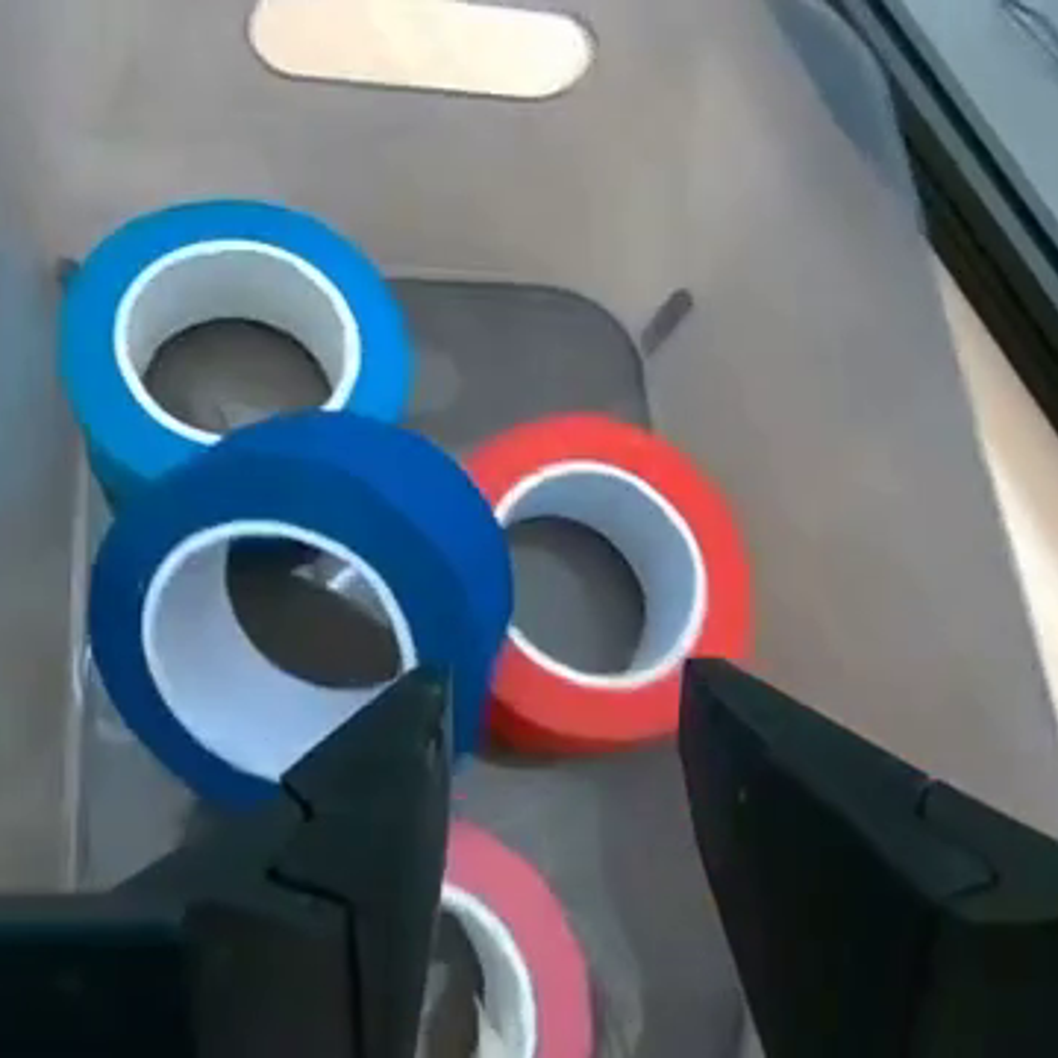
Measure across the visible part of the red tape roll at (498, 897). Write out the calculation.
True span ≈ 1.5 cm
Edge pixels: (478, 955), (566, 921)
Apparent span = √((566 − 478)² + (955 − 921)²) = 94 px
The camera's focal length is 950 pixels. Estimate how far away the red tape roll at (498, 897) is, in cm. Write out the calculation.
Depth = focal length × true span / apparent span = 950 × 1.5 / 94 = 15.2 cm
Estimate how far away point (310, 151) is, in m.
0.22
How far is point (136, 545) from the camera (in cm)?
13.4
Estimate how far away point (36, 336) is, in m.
0.19
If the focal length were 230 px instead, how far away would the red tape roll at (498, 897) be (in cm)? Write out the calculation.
Depth = focal length × true span / apparent span = 230 × 1.5 / 94 = 3.7 cm
